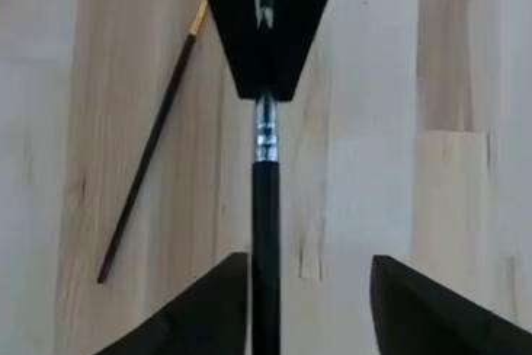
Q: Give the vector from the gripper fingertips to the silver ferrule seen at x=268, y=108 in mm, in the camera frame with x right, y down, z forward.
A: (-10, -37, -2)
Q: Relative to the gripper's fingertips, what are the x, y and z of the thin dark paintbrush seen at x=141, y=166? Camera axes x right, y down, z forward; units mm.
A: (-72, -31, 126)
